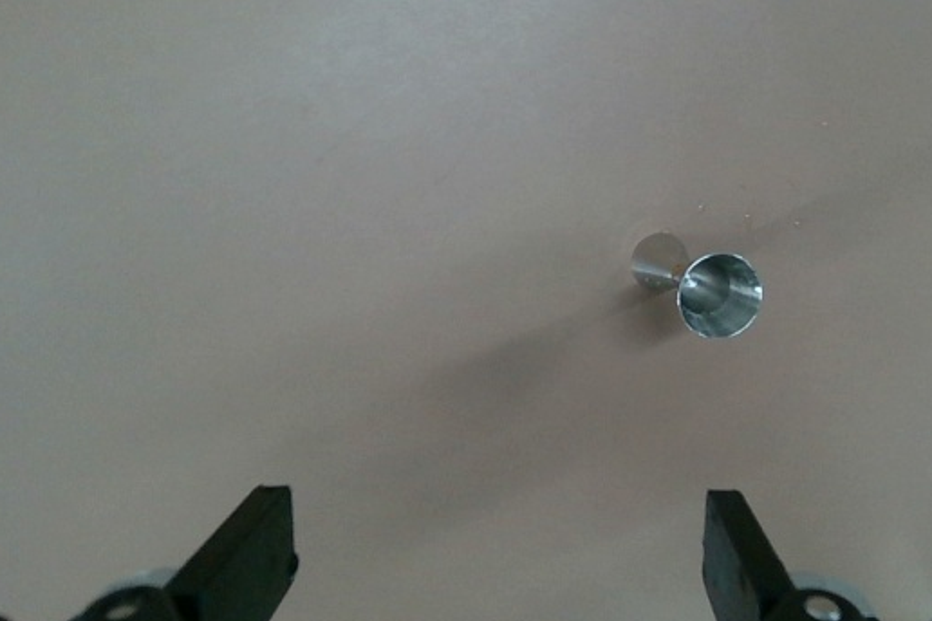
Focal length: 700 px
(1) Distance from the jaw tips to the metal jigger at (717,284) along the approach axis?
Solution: approx. 0.236 meters
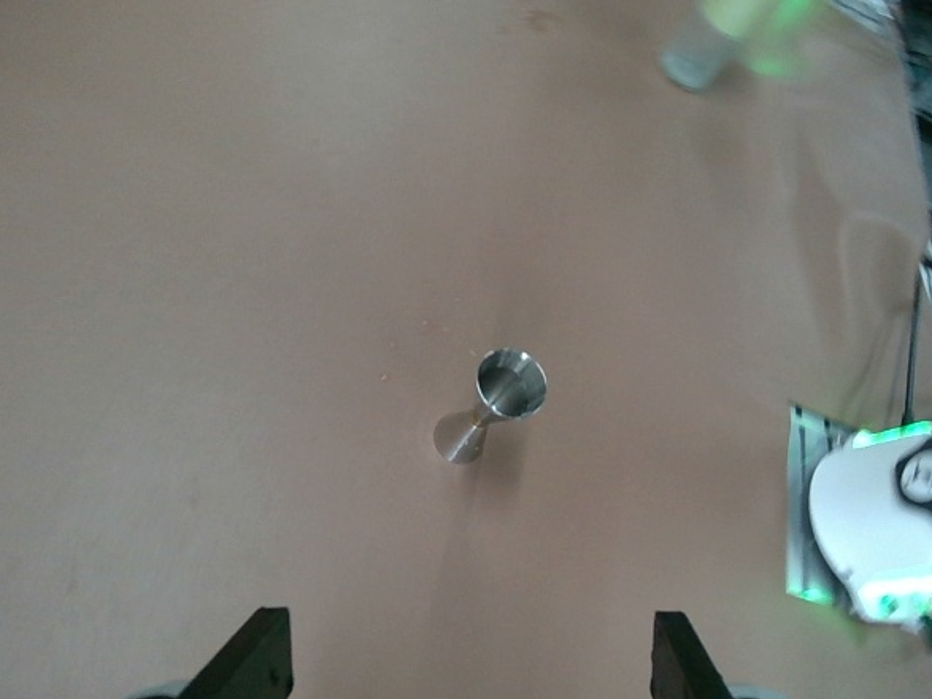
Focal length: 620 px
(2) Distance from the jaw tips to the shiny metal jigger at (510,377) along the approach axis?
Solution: approx. 0.272 meters
